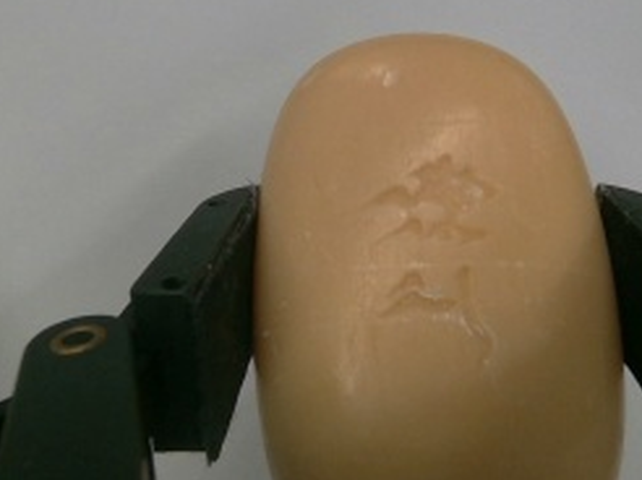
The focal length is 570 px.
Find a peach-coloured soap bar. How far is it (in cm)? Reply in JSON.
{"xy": [439, 350], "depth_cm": 7.2}
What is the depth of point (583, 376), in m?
0.07
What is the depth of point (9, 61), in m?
0.19
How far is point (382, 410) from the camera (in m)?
0.07
